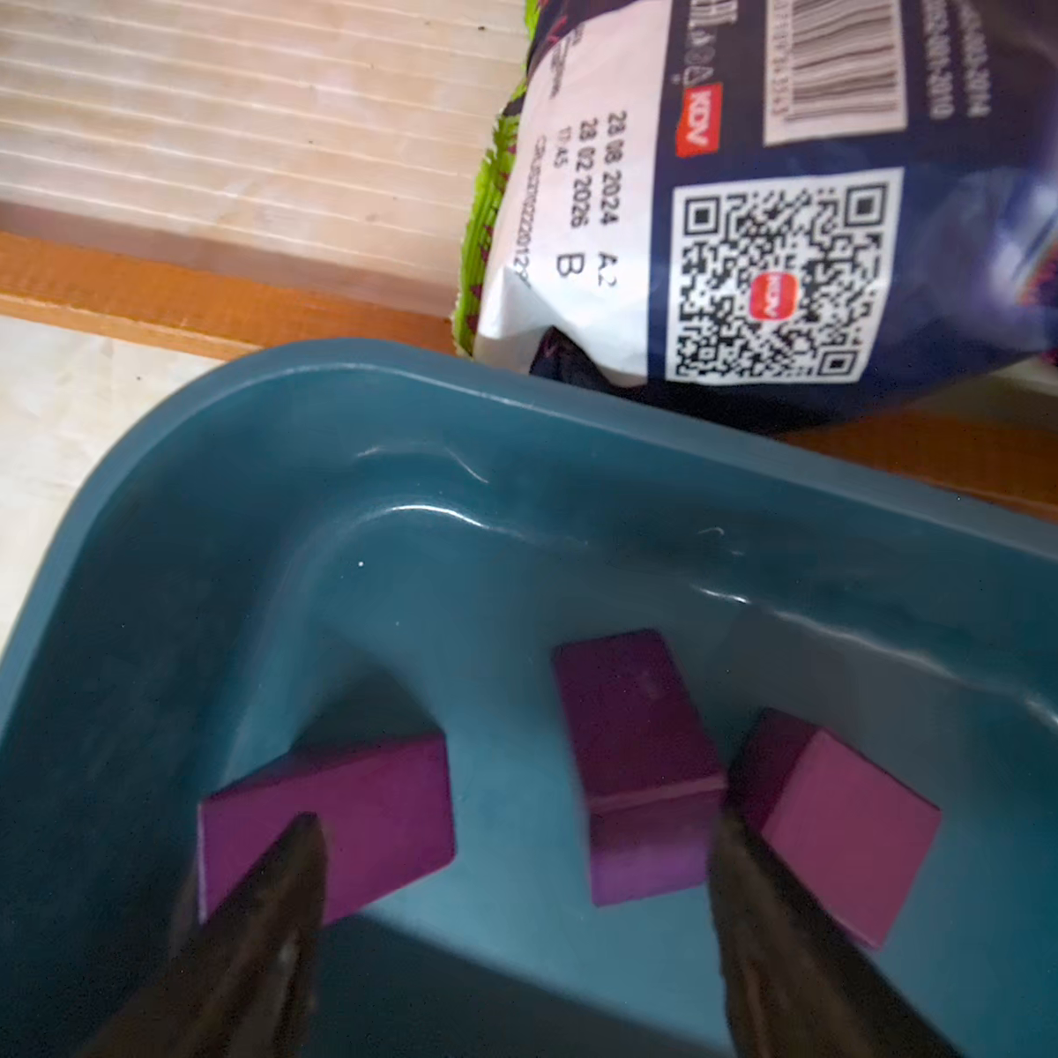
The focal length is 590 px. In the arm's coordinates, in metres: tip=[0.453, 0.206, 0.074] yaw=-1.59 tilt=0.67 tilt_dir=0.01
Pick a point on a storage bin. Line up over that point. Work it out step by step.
Storage bin: pixel (173, 586)
Where the gripper would land: (519, 773)
Offset right in the picture ≈ -0.070 m
Offset up in the picture ≈ 0.040 m
Picture right, in the arm's axes = (cos(yaw), sin(yaw)) = (cos(-1.59), sin(-1.59)) = (-0.019, -1.000)
Picture up, in the arm's axes = (-sin(yaw), cos(yaw)) = (1.000, -0.019)
Move = offset right × picture right + offset up × picture up = -0.070 × (-0.019, -1.000) + 0.040 × (1.000, -0.019) = (0.041, 0.069) m
Target = tip + move = (0.453, 0.206) + (0.041, 0.069) = (0.494, 0.275) m
Distance to move = √(0.041² + 0.069²) = 0.080 m
Lined up before the move (within 0.02 m)? 0.080 ≥ 0.02, so no
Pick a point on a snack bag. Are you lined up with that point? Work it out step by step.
Snack bag: pixel (806, 230)
Where the gripper would land: (519, 773)
Offset right in the picture ≈ 0.044 m
Offset up in the picture ≈ 0.088 m
Picture right, in the arm's axes = (cos(yaw), sin(yaw)) = (cos(-1.59), sin(-1.59)) = (-0.019, -1.000)
Picture up, in the arm's axes = (-sin(yaw), cos(yaw)) = (1.000, -0.019)
Move = offset right × picture right + offset up × picture up = 0.044 × (-0.019, -1.000) + 0.088 × (1.000, -0.019) = (0.087, -0.046) m
Target = tip + move = (0.453, 0.206) + (0.087, -0.046) = (0.540, 0.160) m
Distance to move = √(0.087² + (-0.046)²) = 0.098 m
Lined up (within 0.02 m)? 0.098 ≥ 0.02, so no
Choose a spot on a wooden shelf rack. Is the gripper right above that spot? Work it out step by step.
Wooden shelf rack: pixel (71, 275)
Where the gripper would land: (519, 773)
Offset right in the picture ≈ -0.116 m
Offset up in the picture ≈ 0.116 m
Picture right, in the arm's axes = (cos(yaw), sin(yaw)) = (cos(-1.59), sin(-1.59)) = (-0.019, -1.000)
Picture up, in the arm's axes = (-sin(yaw), cos(yaw)) = (1.000, -0.019)
Move = offset right × picture right + offset up × picture up = -0.116 × (-0.019, -1.000) + 0.116 × (1.000, -0.019) = (0.118, 0.114) m
Target = tip + move = (0.453, 0.206) + (0.118, 0.114) = (0.571, 0.320) m
Distance to move = √(0.118² + 0.114²) = 0.164 m
Lined up (within 0.02 m)? 0.164 ≥ 0.02, so no
